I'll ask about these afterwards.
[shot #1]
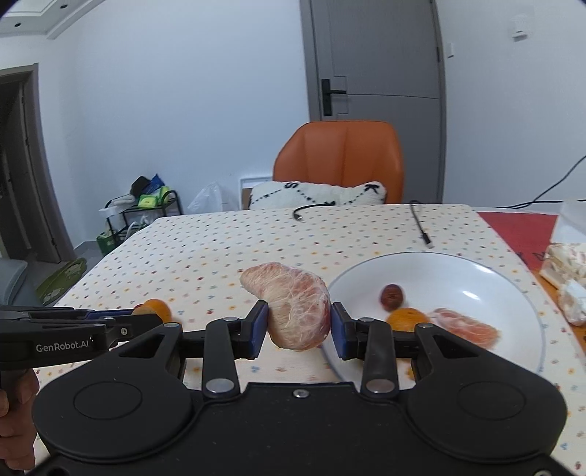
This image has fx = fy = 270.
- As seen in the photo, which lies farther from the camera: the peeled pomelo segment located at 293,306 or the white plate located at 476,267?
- the white plate
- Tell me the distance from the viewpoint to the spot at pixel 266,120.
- 161.4 cm
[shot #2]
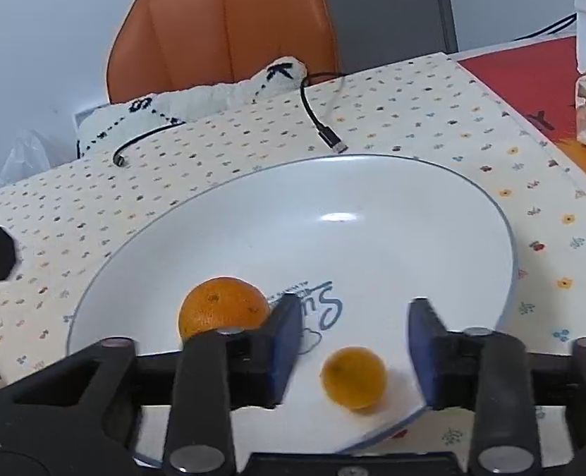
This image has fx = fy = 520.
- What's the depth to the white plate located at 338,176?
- 30.4 cm
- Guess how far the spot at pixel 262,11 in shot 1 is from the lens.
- 126.8 cm
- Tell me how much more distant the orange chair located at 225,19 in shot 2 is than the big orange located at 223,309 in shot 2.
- 70.8 cm
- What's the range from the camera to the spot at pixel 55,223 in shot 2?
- 44.8 cm
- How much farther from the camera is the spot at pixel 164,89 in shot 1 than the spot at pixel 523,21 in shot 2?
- 33.4 cm
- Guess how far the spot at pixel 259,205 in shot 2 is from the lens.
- 31.3 cm
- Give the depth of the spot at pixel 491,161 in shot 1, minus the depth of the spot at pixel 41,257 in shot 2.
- 63.4 cm
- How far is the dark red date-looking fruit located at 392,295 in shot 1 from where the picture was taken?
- 25.3 cm
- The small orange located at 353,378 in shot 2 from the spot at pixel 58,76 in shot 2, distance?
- 181.8 cm
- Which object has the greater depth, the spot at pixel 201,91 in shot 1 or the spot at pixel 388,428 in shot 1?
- the spot at pixel 201,91 in shot 1
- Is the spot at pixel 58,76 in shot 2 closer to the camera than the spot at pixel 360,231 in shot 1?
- nope
